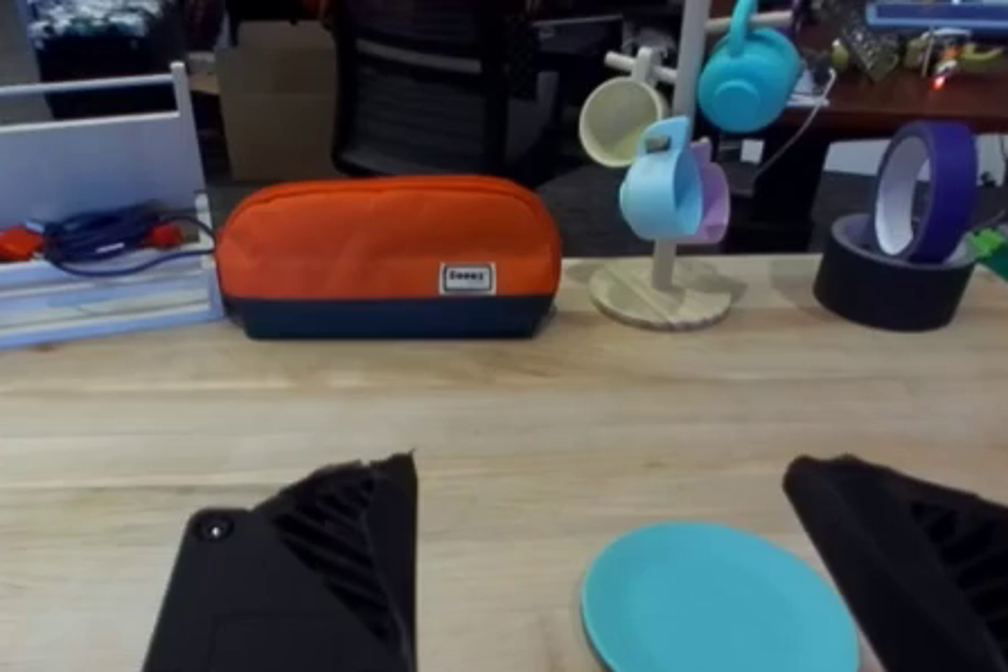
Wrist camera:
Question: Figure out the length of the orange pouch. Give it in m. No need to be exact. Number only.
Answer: 0.23

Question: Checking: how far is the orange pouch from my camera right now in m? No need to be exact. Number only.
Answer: 0.54

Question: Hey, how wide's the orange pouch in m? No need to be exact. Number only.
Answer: 0.10

